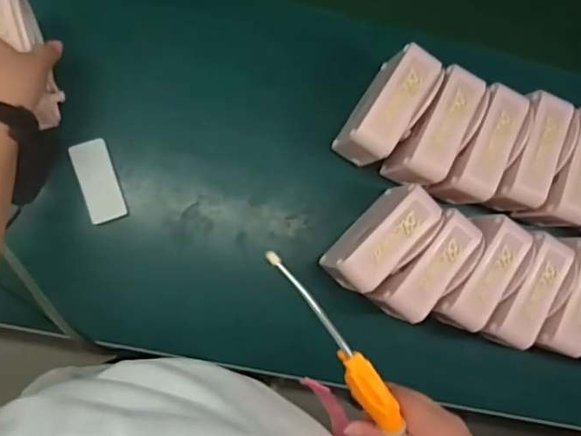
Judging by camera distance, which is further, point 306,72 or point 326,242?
point 306,72

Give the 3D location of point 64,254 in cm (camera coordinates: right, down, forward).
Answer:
(-28.1, 4.6, 68.0)

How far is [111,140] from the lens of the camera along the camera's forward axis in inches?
25.95

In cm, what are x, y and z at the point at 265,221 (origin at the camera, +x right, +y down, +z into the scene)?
(-3.0, 0.5, 65.9)

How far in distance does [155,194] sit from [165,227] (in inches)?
1.57

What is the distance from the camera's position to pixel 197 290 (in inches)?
26.44

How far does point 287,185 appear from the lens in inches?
27.37

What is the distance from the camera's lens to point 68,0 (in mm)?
644

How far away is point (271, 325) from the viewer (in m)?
0.68

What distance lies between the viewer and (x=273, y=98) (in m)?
0.74

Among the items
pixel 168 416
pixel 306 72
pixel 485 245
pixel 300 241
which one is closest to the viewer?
pixel 168 416

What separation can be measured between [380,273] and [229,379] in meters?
0.23

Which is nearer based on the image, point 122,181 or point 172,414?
point 172,414

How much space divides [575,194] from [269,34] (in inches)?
16.31

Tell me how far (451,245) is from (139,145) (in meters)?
0.38

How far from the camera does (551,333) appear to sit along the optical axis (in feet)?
2.02

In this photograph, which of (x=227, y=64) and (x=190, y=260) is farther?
(x=227, y=64)

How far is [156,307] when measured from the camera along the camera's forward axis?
0.67 meters

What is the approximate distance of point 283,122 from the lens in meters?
0.74

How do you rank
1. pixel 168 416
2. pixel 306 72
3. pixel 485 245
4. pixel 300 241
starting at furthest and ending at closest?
pixel 306 72 → pixel 300 241 → pixel 485 245 → pixel 168 416

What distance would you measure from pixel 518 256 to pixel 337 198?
0.21 meters

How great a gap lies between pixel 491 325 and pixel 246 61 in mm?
439

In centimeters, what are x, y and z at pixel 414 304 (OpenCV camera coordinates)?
(12.8, 9.0, 58.7)
